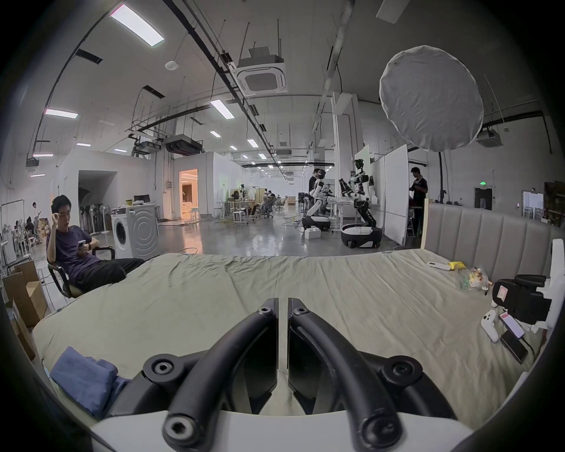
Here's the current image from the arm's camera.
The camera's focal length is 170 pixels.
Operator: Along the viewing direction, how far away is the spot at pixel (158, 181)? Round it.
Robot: roughly 583 centimeters
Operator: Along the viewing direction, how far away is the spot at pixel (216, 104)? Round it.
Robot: roughly 343 centimeters
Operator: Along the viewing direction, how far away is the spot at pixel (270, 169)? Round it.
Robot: roughly 725 centimeters
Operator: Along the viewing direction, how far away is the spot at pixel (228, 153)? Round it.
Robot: roughly 744 centimeters
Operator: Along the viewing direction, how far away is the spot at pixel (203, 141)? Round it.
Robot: roughly 653 centimeters
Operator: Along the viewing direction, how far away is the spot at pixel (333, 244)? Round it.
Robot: roughly 300 centimeters
